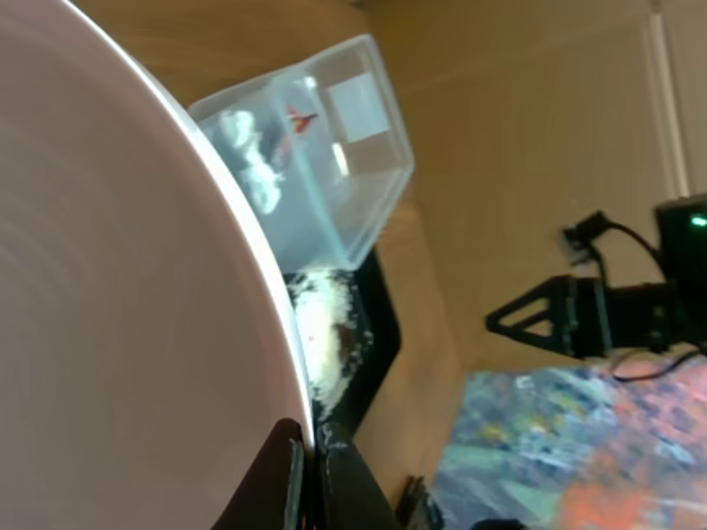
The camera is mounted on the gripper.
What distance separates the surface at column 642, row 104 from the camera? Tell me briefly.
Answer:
It's roughly 92.5cm from the lens.
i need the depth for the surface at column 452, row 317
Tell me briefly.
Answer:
Somewhere near 113.9cm.
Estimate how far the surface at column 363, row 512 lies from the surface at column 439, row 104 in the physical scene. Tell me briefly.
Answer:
Around 103.6cm.
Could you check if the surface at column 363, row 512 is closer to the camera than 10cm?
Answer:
Yes
